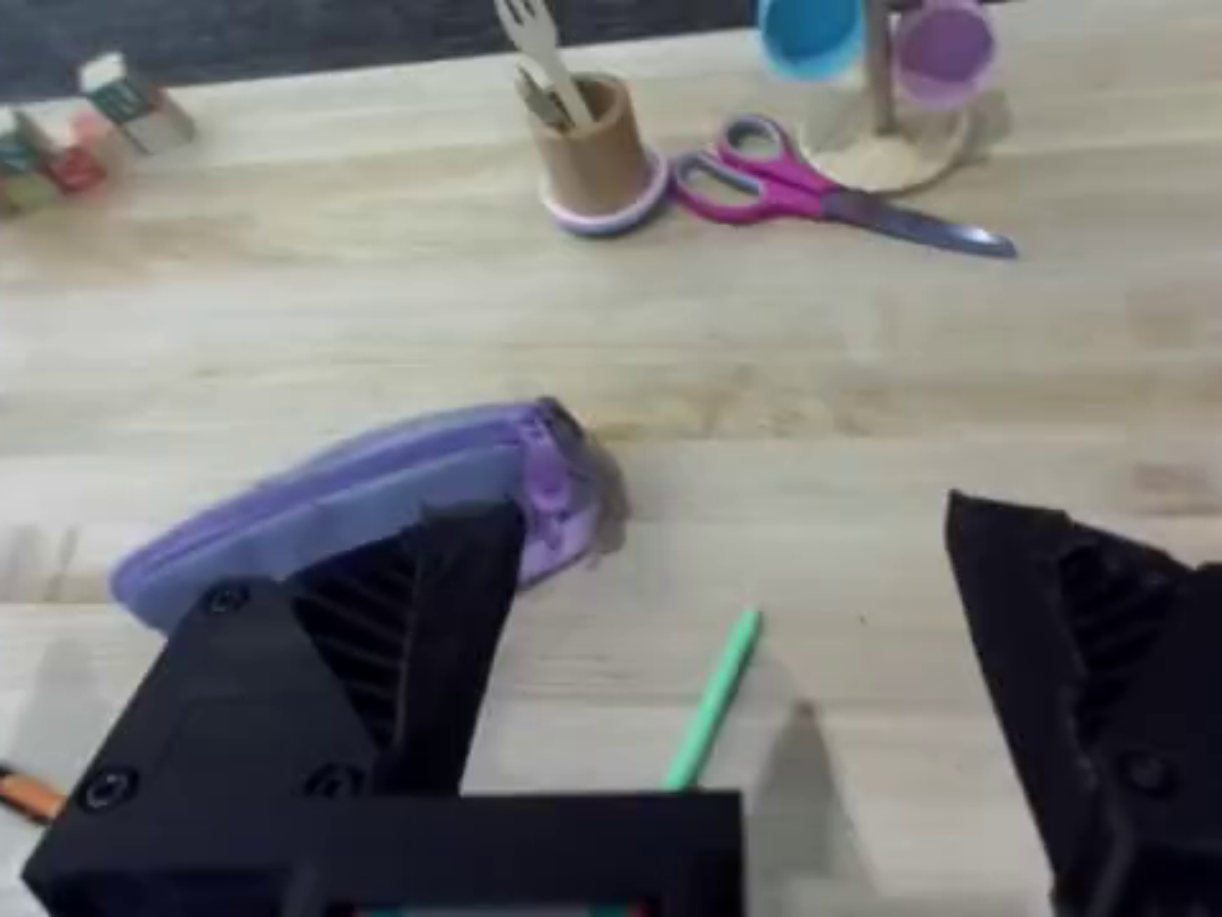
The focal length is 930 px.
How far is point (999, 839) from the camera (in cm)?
37.1
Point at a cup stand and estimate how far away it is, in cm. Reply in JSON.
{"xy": [884, 75], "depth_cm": 50.7}
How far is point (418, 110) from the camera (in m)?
0.643
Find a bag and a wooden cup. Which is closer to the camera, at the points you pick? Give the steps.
Bag: pixel (362, 510), depth ≈ 39.4 cm
Wooden cup: pixel (584, 141), depth ≈ 50.3 cm
Depths: 39.4 < 50.3
Answer: bag
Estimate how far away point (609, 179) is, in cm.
52.8
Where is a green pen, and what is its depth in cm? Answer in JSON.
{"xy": [716, 694], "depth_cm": 41.1}
